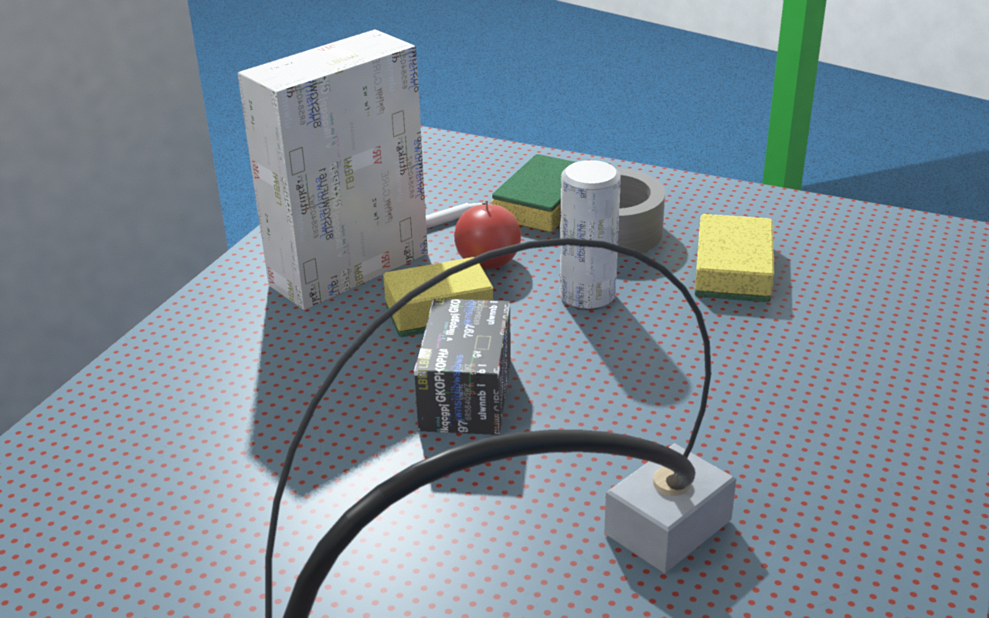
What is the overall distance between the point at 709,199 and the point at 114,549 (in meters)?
0.734

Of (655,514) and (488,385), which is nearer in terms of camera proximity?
(655,514)

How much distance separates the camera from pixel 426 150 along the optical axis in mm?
1426

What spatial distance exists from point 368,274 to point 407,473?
0.617 meters

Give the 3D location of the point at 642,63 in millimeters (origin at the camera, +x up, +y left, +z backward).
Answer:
(717, -432, -3492)

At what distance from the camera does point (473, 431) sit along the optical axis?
97.4 centimetres

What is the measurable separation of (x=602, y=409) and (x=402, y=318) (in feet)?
0.679

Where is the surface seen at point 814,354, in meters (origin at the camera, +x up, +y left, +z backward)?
(-0.041, -0.284, -1.059)

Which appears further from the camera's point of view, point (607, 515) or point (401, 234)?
point (401, 234)

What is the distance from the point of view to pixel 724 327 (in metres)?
1.099

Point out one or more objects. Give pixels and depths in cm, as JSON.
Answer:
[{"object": "box", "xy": [336, 164], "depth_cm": 109.2}]

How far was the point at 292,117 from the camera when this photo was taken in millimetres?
1037

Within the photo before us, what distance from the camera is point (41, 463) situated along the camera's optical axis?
3.137 ft

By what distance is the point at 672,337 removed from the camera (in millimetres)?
1086

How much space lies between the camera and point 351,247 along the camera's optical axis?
1.145m

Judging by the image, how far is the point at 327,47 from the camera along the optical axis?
3.609ft

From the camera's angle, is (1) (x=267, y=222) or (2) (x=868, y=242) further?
(2) (x=868, y=242)

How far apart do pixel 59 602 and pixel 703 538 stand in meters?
0.455
